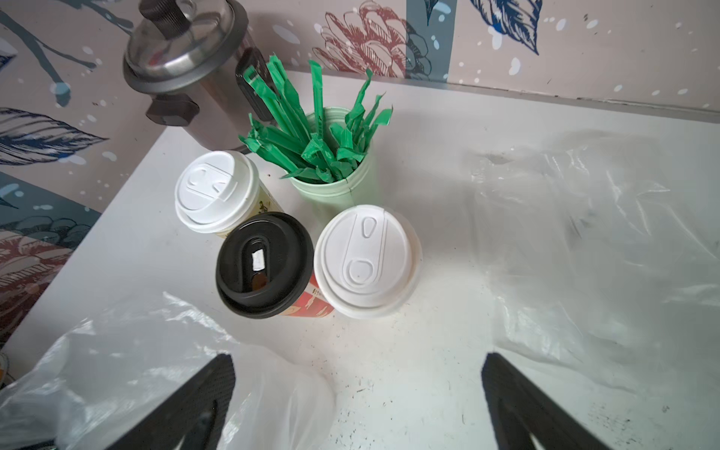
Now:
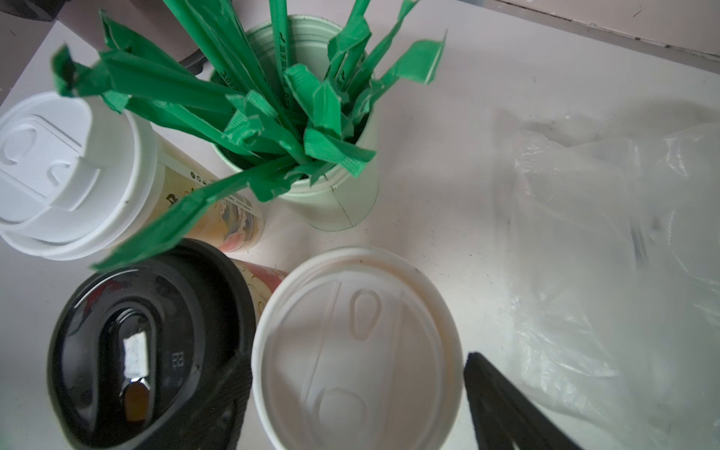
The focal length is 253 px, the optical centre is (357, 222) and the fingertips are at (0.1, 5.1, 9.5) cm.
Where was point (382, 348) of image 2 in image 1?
[378, 240]
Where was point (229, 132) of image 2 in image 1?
[305, 153]
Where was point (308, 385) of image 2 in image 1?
[343, 260]
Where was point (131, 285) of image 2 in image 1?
[256, 228]
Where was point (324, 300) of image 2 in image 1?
[349, 222]
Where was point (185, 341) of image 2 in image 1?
[283, 249]
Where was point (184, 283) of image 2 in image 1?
[281, 224]
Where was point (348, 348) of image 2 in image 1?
[361, 242]
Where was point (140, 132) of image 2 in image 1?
[252, 169]
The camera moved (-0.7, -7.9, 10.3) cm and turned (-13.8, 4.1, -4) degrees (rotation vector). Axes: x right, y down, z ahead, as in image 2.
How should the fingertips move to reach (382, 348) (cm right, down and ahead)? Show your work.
In image 1: (378, 240)
Lens distortion: small
Without the rotation = (378, 240) rotated by (13.8, -4.1, 4) degrees = (361, 179)
Shift in y = 179 − 348 = -169 px
Pixels from centre = 179 − 222 = -43 px
Depth = (focal length × move down − pixels from centre × move ahead) ÷ shift = (253 × (-7.9) − (-43) × 10.3) ÷ (-169) = (-1998.7 − (-442.9)) ÷ (-169) = -1555.8 ÷ (-169) = 9.2 cm
Right of the camera ≈ 0.9 cm
Down from the camera ≈ 4.3 cm
From the fingertips = (right, down, depth) − fingertips = (0.9, 4.3, 9.2) − (0.1, 5.1, 9.5) = (0.8, -0.8, -0.3) cm
Is that point where the fingertips would close? yes
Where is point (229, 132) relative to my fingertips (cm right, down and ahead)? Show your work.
In image 1: (305, 153)
Lens distortion: small
Without the rotation = (305, 153) rotated by (13.8, -4.1, 4) degrees = (287, 75)
Shift in x = 287 − 229 = 58 px
Pixels from centre = 287 − 357 = -70 px
Depth = (focal length × move right − pixels from centre × move ahead) ÷ shift = (253 × (-0.7) − (-70) × 10.3) ÷ 58 = (-177.1 − (-721)) ÷ 58 = 543.9 ÷ 58 = 9.4 cm
Right of the camera ≈ -4.8 cm
Down from the camera ≈ -3.1 cm
From the fingertips = (right, down, depth) − fingertips = (-4.8, -3.1, 9.4) − (0.1, 5.1, 9.5) = (-4.9, -8.2, -0.1) cm
Is that point where the fingertips would close? no
